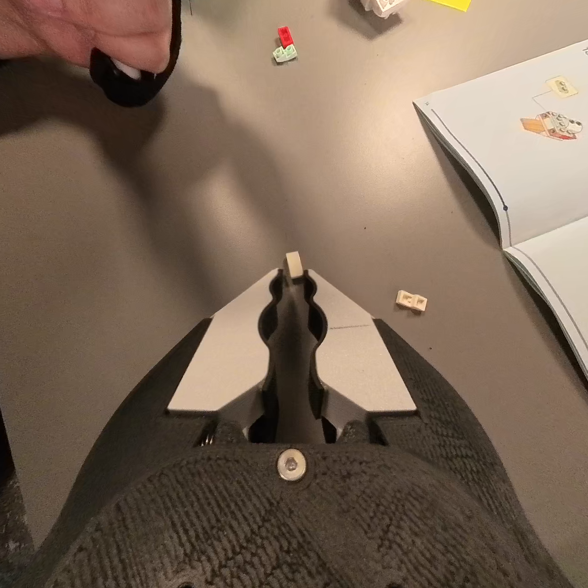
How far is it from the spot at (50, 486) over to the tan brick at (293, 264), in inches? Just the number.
7.1
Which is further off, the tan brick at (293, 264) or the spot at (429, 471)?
tan brick at (293, 264)
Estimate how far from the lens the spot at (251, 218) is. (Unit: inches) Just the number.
6.5
